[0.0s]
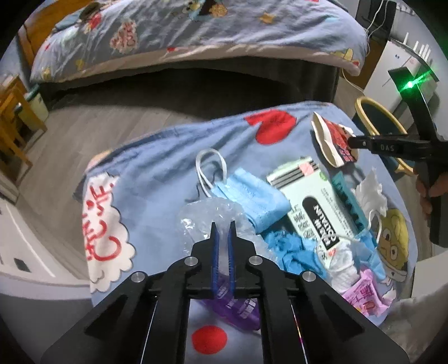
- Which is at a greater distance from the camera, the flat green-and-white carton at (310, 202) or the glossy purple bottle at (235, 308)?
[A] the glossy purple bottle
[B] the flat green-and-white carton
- [B] the flat green-and-white carton
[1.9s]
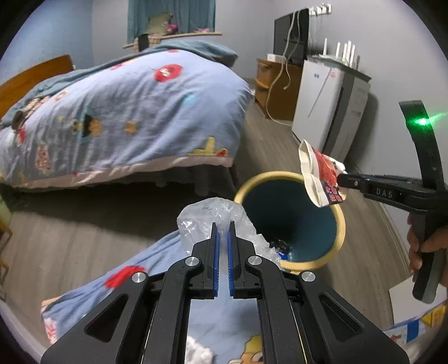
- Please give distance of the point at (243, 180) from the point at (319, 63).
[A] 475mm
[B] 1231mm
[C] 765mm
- [C] 765mm
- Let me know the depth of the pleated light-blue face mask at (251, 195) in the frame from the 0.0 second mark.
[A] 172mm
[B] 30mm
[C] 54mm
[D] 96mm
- [A] 172mm
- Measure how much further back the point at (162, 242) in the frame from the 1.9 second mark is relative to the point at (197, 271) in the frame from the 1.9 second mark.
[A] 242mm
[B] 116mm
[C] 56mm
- [A] 242mm
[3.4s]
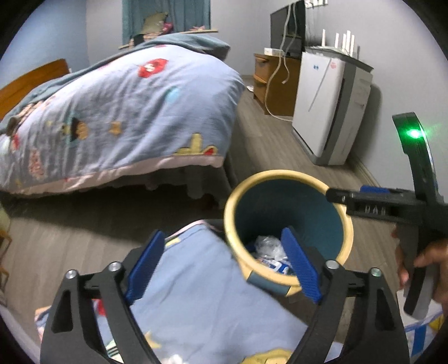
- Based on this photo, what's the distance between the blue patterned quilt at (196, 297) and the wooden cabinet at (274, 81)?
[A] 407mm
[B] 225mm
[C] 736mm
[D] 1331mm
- [D] 1331mm
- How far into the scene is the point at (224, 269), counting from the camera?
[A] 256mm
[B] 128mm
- [A] 256mm
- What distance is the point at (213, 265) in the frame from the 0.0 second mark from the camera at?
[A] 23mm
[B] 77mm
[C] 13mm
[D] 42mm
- [B] 77mm
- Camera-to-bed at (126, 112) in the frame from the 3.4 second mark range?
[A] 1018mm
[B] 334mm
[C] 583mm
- [B] 334mm
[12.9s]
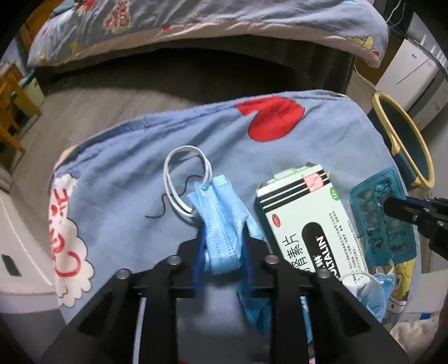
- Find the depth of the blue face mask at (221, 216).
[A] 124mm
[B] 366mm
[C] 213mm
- [A] 124mm
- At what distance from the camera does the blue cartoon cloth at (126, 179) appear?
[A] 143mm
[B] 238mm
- [A] 143mm
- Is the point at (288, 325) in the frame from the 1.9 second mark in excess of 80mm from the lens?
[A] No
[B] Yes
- [A] No
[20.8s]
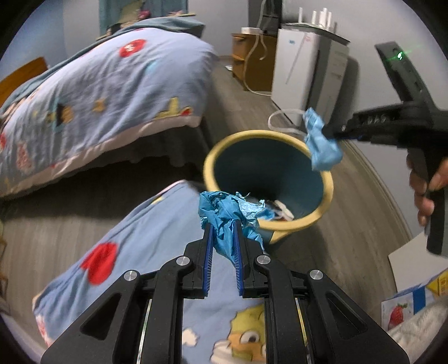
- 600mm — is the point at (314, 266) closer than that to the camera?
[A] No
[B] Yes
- [B] Yes
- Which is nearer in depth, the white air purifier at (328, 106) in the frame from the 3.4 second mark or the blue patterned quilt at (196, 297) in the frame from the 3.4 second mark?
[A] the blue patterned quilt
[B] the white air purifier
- [A] the blue patterned quilt
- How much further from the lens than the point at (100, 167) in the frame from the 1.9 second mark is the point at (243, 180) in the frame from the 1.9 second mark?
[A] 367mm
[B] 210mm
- [A] 367mm
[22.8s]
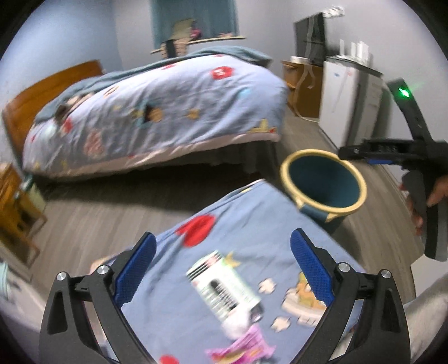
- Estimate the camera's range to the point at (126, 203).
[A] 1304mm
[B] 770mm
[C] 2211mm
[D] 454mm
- [B] 770mm
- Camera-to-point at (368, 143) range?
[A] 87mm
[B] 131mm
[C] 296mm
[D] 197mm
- [B] 131mm
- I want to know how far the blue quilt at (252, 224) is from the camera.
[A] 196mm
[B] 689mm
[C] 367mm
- [C] 367mm
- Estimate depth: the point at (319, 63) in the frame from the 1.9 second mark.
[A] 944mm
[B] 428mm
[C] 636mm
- [C] 636mm
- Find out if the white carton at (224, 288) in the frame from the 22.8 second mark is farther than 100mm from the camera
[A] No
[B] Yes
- [B] Yes
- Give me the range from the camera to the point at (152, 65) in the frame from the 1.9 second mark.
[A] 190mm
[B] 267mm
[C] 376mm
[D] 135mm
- [C] 376mm
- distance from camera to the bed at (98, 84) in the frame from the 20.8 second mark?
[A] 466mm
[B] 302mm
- [B] 302mm
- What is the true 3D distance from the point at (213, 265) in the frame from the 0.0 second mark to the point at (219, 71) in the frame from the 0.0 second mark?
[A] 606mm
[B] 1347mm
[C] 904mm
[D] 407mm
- [C] 904mm
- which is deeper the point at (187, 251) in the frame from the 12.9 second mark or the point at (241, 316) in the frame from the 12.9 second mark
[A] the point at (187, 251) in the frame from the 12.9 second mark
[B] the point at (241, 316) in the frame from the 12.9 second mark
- [B] the point at (241, 316) in the frame from the 12.9 second mark
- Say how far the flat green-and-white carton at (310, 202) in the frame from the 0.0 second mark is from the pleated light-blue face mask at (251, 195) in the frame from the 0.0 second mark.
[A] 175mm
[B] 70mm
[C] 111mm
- [B] 70mm
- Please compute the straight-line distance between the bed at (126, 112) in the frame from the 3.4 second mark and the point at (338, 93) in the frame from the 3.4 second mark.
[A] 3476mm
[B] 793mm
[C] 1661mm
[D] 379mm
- [B] 793mm
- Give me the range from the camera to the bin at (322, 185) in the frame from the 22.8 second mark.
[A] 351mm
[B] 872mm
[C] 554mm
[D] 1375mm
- [C] 554mm
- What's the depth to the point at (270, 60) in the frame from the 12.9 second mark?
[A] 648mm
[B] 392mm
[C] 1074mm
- [B] 392mm
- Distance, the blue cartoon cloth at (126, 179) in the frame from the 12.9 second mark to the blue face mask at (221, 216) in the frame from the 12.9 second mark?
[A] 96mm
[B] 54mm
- [A] 96mm
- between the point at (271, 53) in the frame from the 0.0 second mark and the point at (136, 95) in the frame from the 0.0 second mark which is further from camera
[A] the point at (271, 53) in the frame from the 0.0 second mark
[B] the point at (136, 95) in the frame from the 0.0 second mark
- [B] the point at (136, 95) in the frame from the 0.0 second mark
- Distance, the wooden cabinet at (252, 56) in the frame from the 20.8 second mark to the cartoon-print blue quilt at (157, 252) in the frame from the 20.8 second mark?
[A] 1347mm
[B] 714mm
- [A] 1347mm
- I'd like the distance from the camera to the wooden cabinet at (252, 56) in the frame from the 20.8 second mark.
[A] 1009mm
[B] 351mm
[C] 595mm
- [A] 1009mm
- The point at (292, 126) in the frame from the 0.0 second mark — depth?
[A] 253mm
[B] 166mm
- [A] 253mm
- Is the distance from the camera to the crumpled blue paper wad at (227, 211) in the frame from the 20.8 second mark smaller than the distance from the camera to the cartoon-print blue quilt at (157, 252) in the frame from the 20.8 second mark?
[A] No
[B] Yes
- [B] Yes
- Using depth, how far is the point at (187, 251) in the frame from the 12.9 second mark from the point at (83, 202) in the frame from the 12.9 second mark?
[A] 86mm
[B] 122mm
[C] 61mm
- [B] 122mm
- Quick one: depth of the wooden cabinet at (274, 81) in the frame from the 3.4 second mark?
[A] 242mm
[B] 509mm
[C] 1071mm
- [C] 1071mm
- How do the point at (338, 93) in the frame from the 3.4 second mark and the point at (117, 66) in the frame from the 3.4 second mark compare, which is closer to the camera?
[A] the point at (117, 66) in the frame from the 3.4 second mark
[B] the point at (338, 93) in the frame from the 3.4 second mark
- [A] the point at (117, 66) in the frame from the 3.4 second mark
